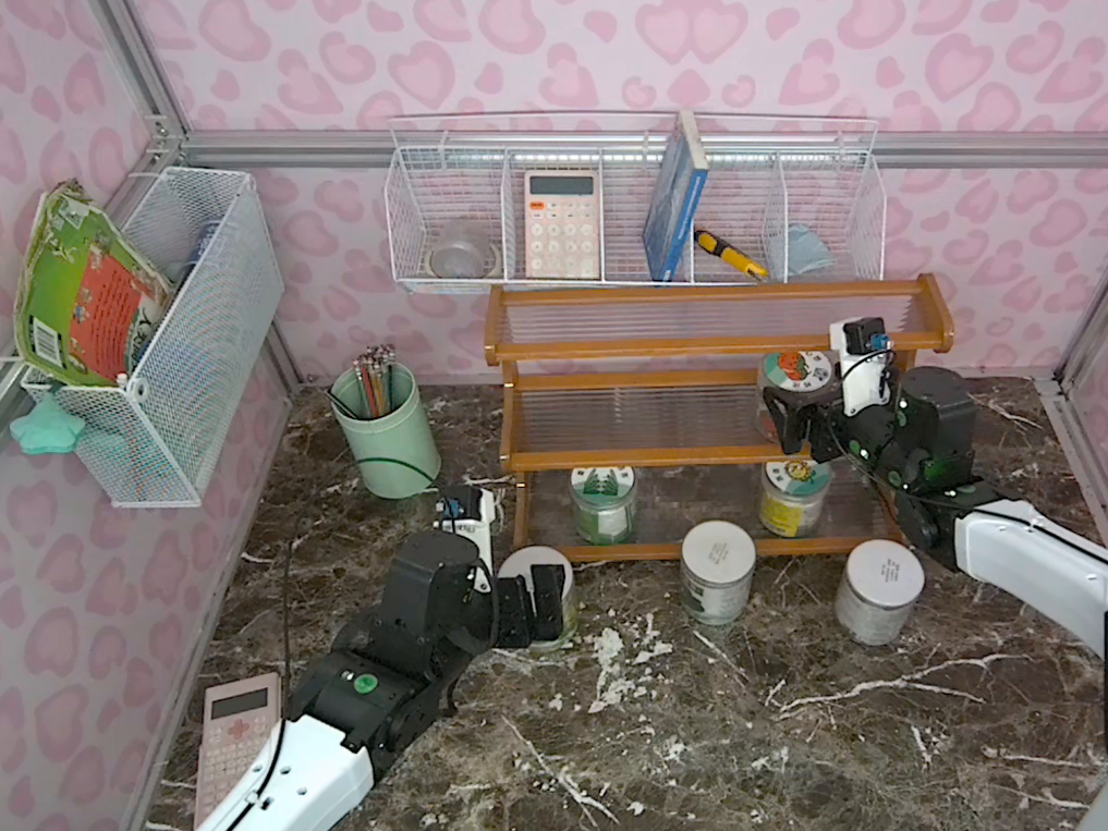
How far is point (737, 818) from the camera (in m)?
0.836
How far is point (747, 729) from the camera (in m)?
0.892
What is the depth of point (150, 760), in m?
0.924
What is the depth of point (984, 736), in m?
0.886
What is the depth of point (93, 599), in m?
0.848
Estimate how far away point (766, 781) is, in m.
0.856
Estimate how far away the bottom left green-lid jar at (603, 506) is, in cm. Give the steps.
Actual size: about 10.6 cm
Edge pixels: (603, 465), (603, 547)
Size in pixels = 547 - 465 = 82 px
Focal length: about 820 px
Depth = focal length * actual size / size in pixels = 820 * 10.6 / 82 = 106.0 cm
